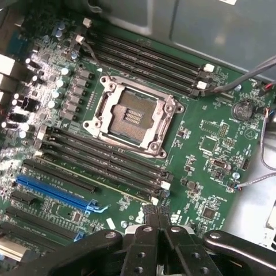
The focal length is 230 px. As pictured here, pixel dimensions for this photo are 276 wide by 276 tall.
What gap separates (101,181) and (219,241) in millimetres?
186

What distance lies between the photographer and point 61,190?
0.27 metres

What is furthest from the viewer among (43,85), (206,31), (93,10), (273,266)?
(43,85)

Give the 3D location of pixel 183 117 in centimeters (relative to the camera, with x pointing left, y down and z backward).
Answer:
(-5.3, -2.4, -26.1)

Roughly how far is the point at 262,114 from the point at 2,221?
1.092 ft

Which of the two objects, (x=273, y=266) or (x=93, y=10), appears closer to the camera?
(x=273, y=266)

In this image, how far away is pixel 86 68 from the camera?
0.881ft

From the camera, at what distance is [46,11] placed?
0.893 ft

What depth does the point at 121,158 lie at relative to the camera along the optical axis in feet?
0.86

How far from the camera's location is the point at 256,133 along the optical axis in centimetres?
25.6

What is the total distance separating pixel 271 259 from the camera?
81 millimetres

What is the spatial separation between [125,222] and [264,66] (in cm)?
21.2

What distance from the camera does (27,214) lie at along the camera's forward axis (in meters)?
0.27

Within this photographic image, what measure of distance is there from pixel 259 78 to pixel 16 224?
0.33 metres

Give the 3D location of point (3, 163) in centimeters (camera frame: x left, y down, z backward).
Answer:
(16.3, 3.1, -27.5)

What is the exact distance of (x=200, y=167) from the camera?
0.851 ft

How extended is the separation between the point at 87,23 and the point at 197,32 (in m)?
0.12

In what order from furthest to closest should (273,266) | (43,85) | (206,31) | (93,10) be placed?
1. (43,85)
2. (93,10)
3. (206,31)
4. (273,266)

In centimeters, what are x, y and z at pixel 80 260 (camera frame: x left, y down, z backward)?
(2.1, 4.5, -8.3)

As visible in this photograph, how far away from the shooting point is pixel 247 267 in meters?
0.08

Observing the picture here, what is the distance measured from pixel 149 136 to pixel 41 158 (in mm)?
121

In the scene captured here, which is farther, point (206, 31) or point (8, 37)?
point (8, 37)

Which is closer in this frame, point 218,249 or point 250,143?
point 218,249
